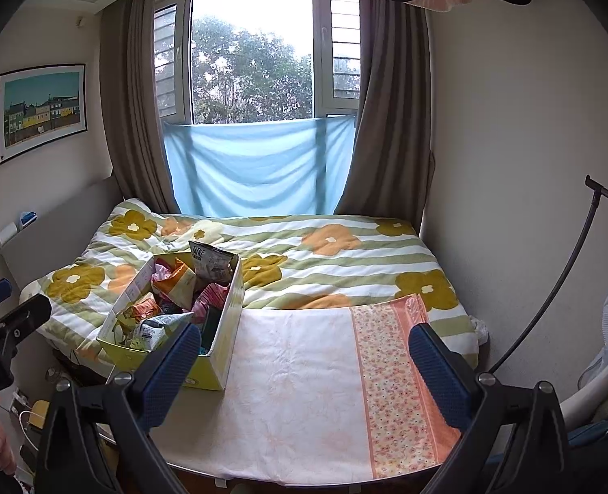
How far into the scene is the floral orange strip @ (395, 383), counting from the camera? (in centimetres) Digits only.
=> 40.0
If you measured straight from the table @ (302, 404) to the flowered quilt @ (322, 257) with a ruler, what would you get? (in centimetres) Digits only.
=> 77.9
distance camera the flowered quilt @ (322, 257)
(in centimetres) Digits only.
=> 111.5
What distance separates pixel (334, 443) from the white packet @ (212, 262)? (in centimetres) Digits only.
=> 42.6
Estimate the real-world distance between the yellow-green cardboard box @ (214, 354) and the floral orange strip @ (395, 383). (in centimetres) Digits only.
=> 33.3
What's the distance from my viewpoint to pixel (228, 111)? (in centimetres) Digits only.
=> 143.5
Distance of pixel (334, 443) from camera < 49 centimetres? Reply YES or NO.
=> YES
Say the depth of the table @ (302, 404). (in centimetres) Digits only.
=> 37.5
